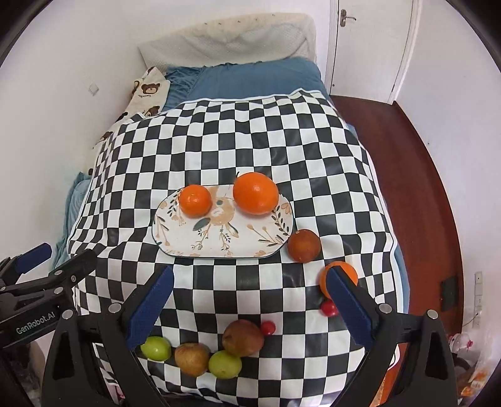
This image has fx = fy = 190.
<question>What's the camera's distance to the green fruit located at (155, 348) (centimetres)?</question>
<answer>Approx. 25.8 centimetres.</answer>
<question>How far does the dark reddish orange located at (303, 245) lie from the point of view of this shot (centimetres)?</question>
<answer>Approx. 29.2 centimetres.</answer>
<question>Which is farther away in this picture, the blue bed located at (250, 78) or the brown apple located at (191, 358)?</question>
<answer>The blue bed.</answer>
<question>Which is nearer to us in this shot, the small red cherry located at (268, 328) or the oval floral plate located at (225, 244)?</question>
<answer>The small red cherry.</answer>
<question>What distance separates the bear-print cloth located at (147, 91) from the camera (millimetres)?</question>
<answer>Approx. 1112 millimetres.</answer>
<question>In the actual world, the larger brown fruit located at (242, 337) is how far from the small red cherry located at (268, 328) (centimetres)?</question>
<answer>Approx. 4.7 centimetres.</answer>
